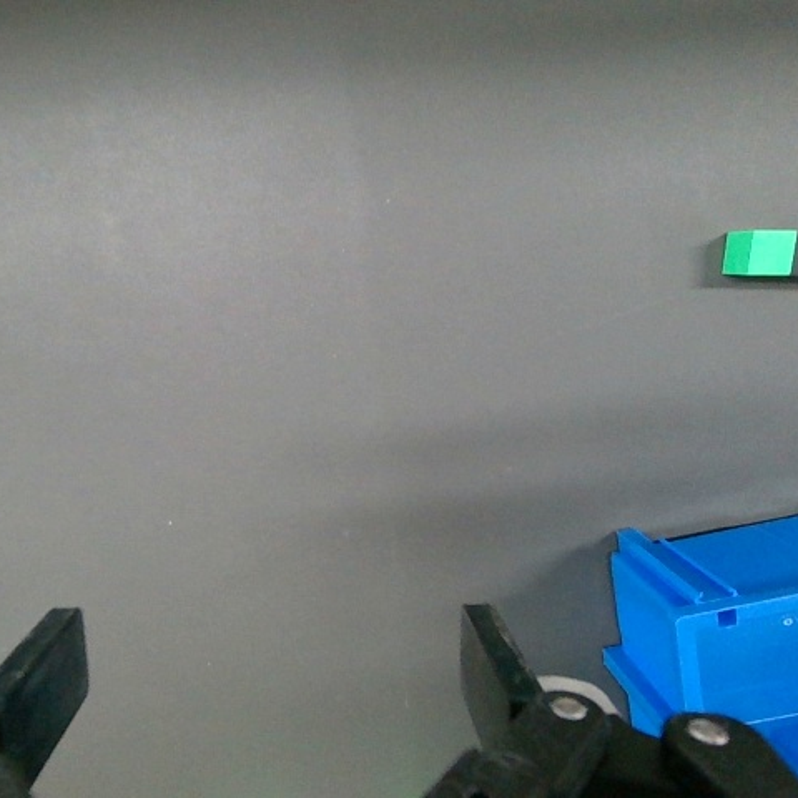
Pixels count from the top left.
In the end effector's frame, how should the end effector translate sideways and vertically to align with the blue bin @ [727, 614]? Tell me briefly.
Move 0.291 metres right and 0.104 metres down.
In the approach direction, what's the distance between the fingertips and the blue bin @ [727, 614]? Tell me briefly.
Around 0.265 metres forward.
